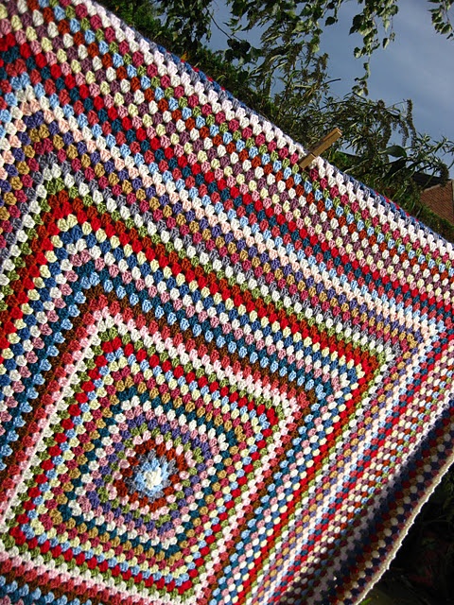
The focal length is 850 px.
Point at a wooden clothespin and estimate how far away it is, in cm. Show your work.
Pixel: (321, 146)
Edges: (300, 166), (339, 129)
Size in pixels = √((339 − 300)² + (166 − 129)²) = 54 px
True size ≈ 7.2 cm
Distance = focal length × true size / size in pixels = 850 × 7.2 / 54 = 113.3 cm
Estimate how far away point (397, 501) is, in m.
1.386
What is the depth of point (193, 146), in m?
1.090
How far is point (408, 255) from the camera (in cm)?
126.5
